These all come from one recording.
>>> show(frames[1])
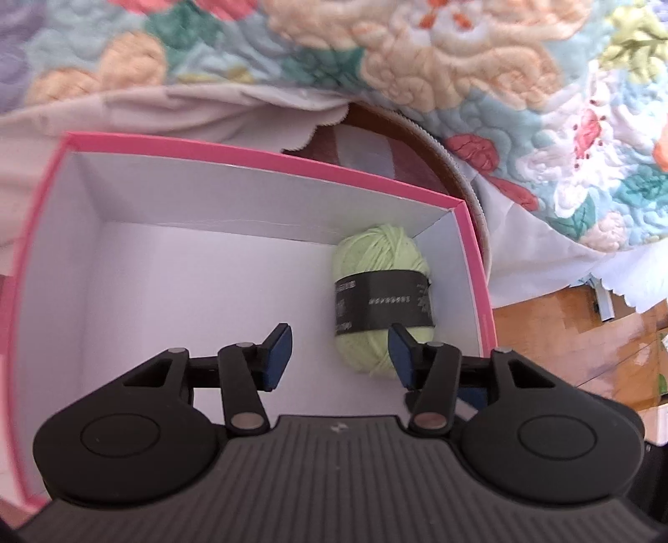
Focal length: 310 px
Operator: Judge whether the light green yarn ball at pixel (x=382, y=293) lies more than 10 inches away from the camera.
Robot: No.
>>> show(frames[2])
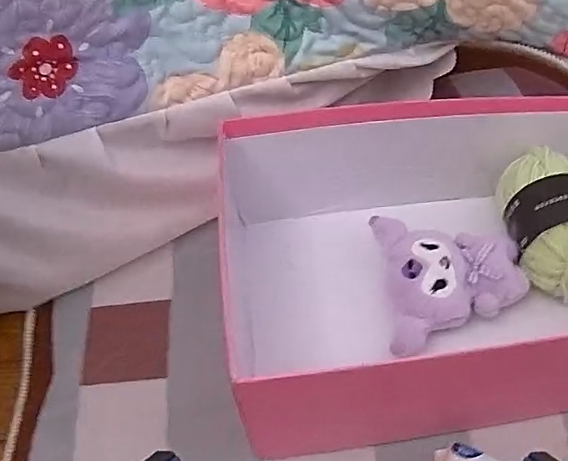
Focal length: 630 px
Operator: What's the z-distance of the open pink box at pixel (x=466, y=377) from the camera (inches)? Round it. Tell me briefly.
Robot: 12 inches.
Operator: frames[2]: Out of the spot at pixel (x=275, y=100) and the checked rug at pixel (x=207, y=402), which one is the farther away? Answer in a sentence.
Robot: The spot at pixel (x=275, y=100) lies farther out.
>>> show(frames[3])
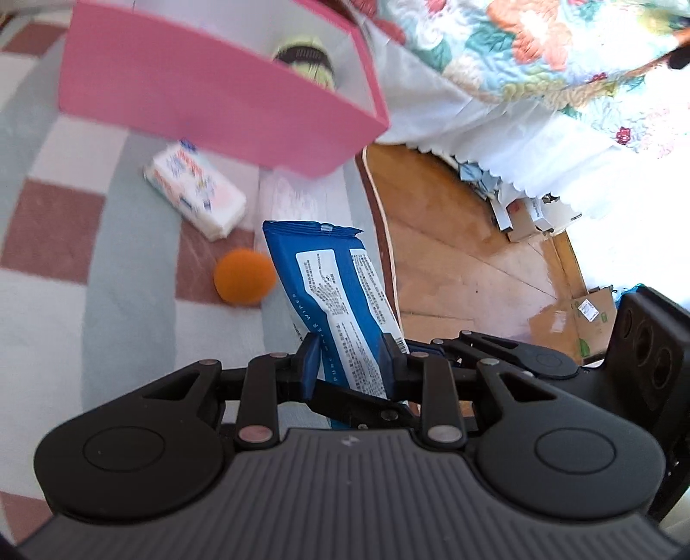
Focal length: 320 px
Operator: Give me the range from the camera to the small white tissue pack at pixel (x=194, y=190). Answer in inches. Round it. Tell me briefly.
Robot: About 8 inches from the camera.
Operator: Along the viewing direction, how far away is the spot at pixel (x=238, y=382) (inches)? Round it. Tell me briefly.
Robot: About 4 inches.
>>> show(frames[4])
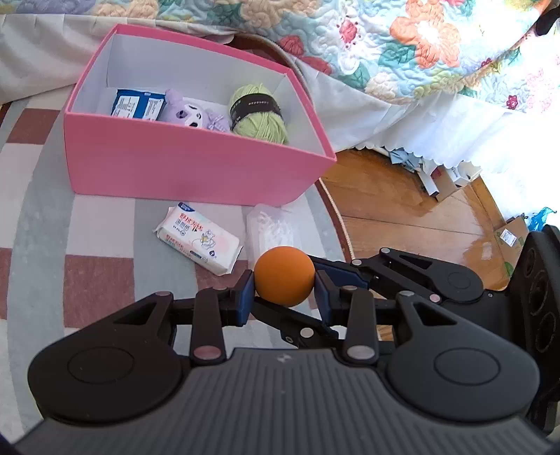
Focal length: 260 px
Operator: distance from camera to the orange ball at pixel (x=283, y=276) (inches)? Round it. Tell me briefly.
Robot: Close to 6 inches.
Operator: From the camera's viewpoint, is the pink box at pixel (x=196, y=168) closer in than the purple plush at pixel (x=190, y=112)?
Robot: Yes.
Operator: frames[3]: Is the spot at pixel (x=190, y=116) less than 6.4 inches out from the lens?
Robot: No.
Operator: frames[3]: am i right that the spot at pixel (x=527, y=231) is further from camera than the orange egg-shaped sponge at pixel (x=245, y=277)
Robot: Yes.
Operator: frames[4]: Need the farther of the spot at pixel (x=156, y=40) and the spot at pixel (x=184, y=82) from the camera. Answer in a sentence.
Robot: The spot at pixel (x=184, y=82) is more distant.
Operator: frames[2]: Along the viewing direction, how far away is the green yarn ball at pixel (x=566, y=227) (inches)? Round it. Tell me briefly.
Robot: Estimated at 16 inches.
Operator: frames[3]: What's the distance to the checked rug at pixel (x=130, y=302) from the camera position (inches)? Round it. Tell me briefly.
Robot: Roughly 7 inches from the viewpoint.
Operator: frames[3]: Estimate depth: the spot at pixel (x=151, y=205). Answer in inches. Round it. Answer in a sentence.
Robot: The spot at pixel (x=151, y=205) sits about 8 inches away.
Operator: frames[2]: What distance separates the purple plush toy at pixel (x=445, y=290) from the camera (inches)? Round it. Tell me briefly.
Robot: About 16 inches from the camera.
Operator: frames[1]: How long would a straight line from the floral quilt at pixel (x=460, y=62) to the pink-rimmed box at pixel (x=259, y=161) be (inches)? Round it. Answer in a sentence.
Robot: That's roughly 5 inches.
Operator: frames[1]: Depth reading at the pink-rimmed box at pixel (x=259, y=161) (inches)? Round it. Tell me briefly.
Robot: Somewhere near 7 inches.
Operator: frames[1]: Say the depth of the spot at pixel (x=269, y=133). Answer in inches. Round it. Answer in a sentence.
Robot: Its depth is about 9 inches.
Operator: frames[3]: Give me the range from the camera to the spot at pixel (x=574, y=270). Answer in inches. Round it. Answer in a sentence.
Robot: I'd say 68 inches.
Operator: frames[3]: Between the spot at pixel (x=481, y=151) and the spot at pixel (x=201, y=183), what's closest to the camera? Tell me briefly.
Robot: Closer: the spot at pixel (x=201, y=183)
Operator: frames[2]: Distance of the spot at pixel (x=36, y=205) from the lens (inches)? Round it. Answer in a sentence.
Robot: The camera is 17 inches from the spot at pixel (x=36, y=205).
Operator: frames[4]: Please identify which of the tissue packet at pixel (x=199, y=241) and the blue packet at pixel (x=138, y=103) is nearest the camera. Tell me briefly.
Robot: The tissue packet.
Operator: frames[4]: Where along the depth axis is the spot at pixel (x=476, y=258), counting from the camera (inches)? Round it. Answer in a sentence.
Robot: Its depth is about 34 inches.
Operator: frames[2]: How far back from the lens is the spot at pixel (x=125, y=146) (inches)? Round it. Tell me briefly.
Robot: Depth: 17 inches.
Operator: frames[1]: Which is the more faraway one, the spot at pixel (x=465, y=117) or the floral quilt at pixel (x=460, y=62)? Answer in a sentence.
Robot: The spot at pixel (x=465, y=117) is the farther one.
